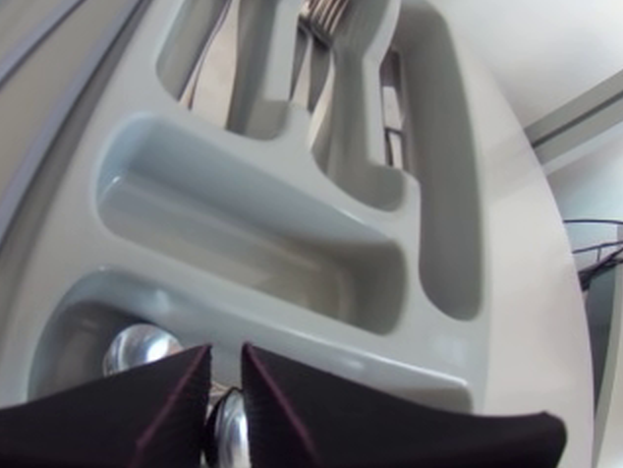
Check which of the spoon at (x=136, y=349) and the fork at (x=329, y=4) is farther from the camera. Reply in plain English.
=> The fork is the more distant one.
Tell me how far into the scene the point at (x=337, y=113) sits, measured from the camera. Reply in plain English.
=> Around 25.6 cm.
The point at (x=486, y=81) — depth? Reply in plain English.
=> 51.9 cm.
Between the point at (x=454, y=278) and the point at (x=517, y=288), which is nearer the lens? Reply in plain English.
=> Looks like the point at (x=454, y=278).
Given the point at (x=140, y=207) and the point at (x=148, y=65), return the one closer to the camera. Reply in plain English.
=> The point at (x=148, y=65) is closest.
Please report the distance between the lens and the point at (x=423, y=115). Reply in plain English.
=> 30.2 cm from the camera.
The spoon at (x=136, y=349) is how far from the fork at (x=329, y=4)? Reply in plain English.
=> roughly 26.7 cm
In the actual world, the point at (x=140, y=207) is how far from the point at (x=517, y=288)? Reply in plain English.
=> Best guess: 32.2 cm.
